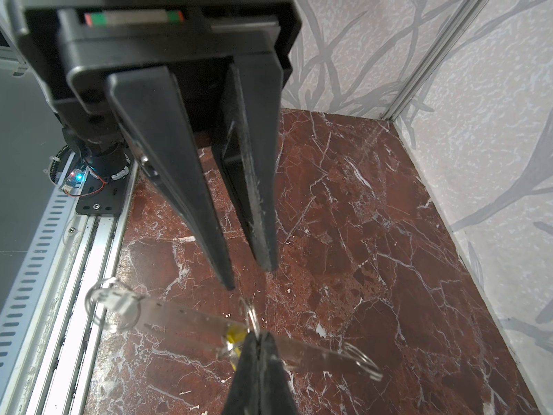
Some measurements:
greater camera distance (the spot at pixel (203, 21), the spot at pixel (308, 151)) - the spot at pixel (308, 151)
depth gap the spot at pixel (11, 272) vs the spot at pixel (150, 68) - 24 centimeters
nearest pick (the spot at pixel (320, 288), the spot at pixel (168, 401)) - the spot at pixel (168, 401)
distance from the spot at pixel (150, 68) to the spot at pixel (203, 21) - 3 centimeters
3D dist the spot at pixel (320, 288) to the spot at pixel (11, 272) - 49 centimeters
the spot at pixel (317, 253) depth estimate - 47 centimeters
